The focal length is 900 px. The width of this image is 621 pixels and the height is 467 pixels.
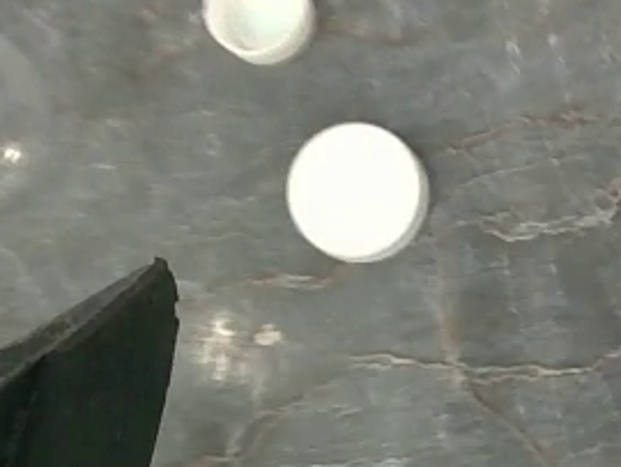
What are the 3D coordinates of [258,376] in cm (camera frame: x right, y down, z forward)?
(-1.4, 4.1, 27.1)

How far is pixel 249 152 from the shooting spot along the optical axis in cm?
27.9

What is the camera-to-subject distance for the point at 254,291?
0.898ft

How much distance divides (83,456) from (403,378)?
0.502 feet

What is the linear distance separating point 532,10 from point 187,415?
158 mm

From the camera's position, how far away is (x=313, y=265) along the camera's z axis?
0.888 ft

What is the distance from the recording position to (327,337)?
0.27 meters

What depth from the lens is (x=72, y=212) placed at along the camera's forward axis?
0.29 metres

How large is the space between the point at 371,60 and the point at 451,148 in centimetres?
3.7

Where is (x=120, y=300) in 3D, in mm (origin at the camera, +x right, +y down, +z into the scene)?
(-27, 9, 135)

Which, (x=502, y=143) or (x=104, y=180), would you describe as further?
(x=104, y=180)

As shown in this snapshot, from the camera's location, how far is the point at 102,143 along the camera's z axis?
0.953 feet

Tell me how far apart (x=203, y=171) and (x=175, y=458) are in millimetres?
85

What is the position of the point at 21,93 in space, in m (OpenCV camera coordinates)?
(-0.091, -0.045, 0.299)

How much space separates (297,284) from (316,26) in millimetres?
79

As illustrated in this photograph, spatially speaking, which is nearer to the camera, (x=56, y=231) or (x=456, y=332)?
(x=456, y=332)

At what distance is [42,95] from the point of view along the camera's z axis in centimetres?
29.7

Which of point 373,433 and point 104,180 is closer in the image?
point 373,433

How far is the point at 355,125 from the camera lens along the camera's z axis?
26.1 cm

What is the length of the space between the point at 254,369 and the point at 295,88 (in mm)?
85

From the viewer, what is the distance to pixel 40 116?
29.6cm
